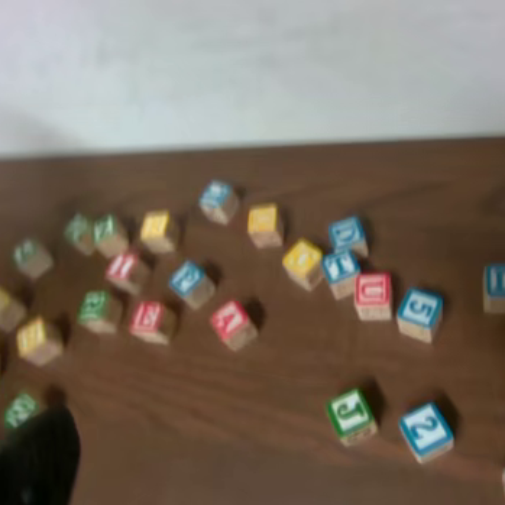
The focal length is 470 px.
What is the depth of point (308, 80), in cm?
50.2
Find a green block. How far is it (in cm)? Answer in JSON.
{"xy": [349, 407], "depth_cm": 36.4}
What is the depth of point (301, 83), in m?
0.51
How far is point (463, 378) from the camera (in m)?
0.38
